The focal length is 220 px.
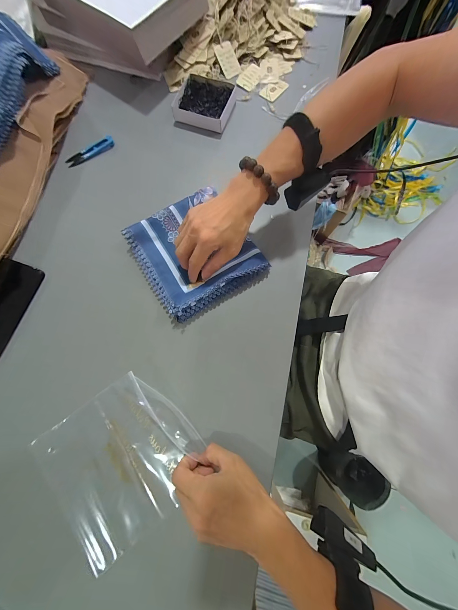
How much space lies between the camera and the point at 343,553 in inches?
9.99

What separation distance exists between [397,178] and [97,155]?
147.1 centimetres

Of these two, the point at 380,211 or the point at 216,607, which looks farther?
the point at 380,211

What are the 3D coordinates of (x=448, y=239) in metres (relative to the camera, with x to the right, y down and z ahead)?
(0.225, -0.068, 0.226)

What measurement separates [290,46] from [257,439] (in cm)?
80.5

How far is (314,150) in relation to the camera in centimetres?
28.3

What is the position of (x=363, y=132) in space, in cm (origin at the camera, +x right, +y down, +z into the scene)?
(18.2, -23.3, 29.7)

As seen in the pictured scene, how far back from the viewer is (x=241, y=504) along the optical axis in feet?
0.818

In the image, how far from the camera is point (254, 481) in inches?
10.79

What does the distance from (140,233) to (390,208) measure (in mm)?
1374

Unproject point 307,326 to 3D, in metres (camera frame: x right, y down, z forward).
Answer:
(0.162, 0.044, 0.455)

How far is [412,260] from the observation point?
0.856ft

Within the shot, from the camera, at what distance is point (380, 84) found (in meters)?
0.260

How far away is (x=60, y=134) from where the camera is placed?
43.9 centimetres

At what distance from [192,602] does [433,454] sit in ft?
1.208

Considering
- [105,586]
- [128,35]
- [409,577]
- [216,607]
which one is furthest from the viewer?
[409,577]

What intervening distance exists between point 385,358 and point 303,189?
268 mm

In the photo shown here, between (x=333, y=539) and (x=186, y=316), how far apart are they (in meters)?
0.335

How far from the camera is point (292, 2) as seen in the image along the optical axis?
52.3 centimetres

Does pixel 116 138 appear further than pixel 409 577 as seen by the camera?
No

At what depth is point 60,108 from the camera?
437mm

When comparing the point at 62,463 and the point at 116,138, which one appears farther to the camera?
the point at 116,138

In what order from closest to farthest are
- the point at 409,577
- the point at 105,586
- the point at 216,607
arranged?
1. the point at 105,586
2. the point at 216,607
3. the point at 409,577
